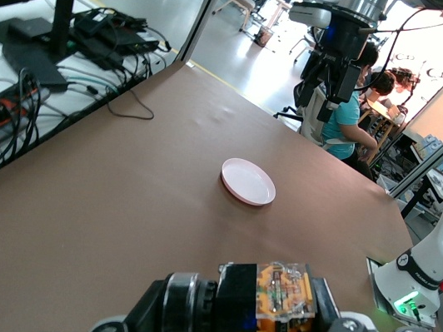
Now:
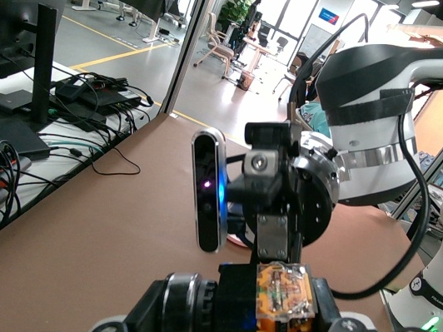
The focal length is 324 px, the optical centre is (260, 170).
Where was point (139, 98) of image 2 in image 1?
[157, 42]
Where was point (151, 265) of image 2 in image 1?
[158, 208]
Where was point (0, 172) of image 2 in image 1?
[22, 100]
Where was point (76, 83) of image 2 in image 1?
[95, 18]
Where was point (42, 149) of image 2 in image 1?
[60, 82]
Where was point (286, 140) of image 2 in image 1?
moved
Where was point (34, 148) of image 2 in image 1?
[52, 80]
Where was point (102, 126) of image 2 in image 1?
[118, 67]
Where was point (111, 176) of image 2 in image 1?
[126, 119]
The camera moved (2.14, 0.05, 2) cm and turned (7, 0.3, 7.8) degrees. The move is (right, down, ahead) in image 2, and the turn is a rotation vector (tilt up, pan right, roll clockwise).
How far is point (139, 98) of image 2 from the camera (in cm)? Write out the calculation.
Match in image 1: (157, 42)
Lens distortion: small
With the camera's turn undone = (157, 42) rotated by (-7, -0.3, -7.8) degrees = (146, 100)
Disparity in x = 146 - 139 = 7 px, too small to triangulate
Estimated depth ≈ 139.8 cm
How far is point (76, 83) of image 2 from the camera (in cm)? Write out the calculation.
Match in image 1: (95, 18)
Lens distortion: small
With the camera's turn undone = (95, 18) rotated by (-7, -0.3, -7.8) degrees = (84, 86)
Disparity in x = 84 - 76 = 8 px, too small to triangulate
Estimated depth ≈ 117.7 cm
